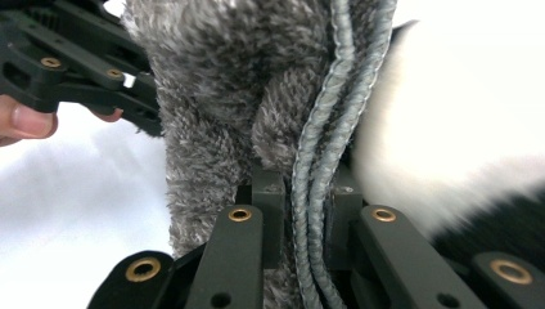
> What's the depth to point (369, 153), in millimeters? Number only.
94
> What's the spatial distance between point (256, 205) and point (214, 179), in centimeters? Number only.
3.4
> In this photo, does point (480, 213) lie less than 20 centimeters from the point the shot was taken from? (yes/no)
Yes
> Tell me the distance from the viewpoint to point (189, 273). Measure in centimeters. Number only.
6.4
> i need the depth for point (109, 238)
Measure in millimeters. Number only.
212
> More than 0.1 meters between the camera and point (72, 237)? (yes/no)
Yes
